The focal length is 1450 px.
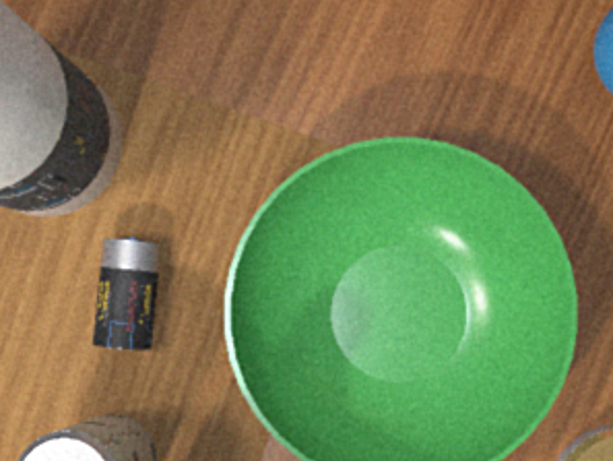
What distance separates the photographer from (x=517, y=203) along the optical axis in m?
0.799

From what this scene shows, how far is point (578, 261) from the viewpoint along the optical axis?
2.753 ft

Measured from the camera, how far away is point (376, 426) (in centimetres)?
82.3

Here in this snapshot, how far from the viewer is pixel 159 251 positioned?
32.70 inches

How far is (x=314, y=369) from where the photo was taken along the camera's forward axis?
83.2 cm

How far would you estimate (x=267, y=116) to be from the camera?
85.2cm

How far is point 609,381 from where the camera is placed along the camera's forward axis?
834mm

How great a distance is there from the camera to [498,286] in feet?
2.722
